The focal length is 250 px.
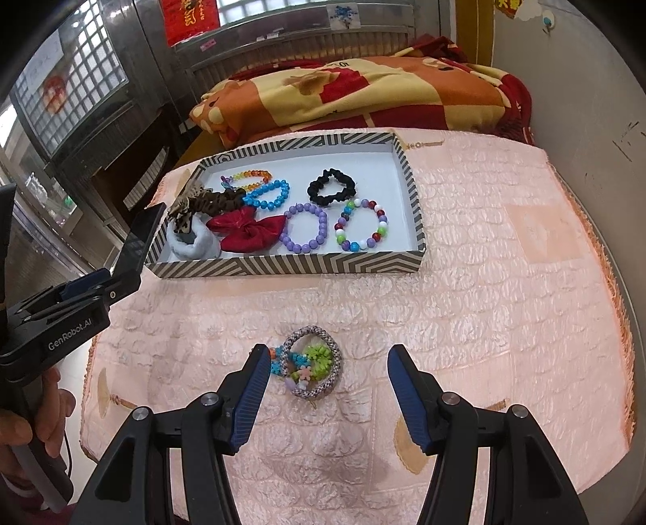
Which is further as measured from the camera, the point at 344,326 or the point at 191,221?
the point at 191,221

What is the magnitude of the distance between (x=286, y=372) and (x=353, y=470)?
100 millimetres

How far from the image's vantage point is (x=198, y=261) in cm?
23.7

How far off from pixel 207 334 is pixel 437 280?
0.790 feet

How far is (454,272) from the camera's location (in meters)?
0.23

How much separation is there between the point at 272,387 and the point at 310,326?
2.54 inches

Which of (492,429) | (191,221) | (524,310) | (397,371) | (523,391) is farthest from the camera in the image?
(191,221)

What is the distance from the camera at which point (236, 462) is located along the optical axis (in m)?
0.17

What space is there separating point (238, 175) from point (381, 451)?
407 millimetres

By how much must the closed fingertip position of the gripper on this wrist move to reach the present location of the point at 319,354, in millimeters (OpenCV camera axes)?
(-7, 22, 80)

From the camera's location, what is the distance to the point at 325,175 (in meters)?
0.31

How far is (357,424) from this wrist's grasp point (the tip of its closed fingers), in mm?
92

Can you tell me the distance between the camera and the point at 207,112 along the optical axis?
13.15 inches

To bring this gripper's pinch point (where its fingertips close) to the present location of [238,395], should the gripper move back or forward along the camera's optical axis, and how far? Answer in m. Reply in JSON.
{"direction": "back", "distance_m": 0.049}

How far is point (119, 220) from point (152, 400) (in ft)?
1.44

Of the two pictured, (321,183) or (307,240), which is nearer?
(307,240)

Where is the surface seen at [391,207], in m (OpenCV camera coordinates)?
(0.078, -0.093, 0.280)

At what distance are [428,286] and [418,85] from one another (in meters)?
0.33

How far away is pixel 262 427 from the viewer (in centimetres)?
18.4

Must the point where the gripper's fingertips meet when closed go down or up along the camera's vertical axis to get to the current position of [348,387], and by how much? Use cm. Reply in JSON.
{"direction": "down", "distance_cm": 4.8}

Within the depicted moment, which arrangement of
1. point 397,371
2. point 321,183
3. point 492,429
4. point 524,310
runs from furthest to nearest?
point 321,183 → point 524,310 → point 397,371 → point 492,429

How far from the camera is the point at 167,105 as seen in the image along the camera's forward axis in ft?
1.59

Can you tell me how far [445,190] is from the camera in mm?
290

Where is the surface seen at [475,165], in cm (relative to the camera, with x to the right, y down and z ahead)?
(23.6, -18.9, 30.6)

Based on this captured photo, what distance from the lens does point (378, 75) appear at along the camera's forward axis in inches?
11.81

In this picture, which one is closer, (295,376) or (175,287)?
(295,376)

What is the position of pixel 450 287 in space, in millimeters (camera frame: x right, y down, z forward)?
(123, 1, 224)
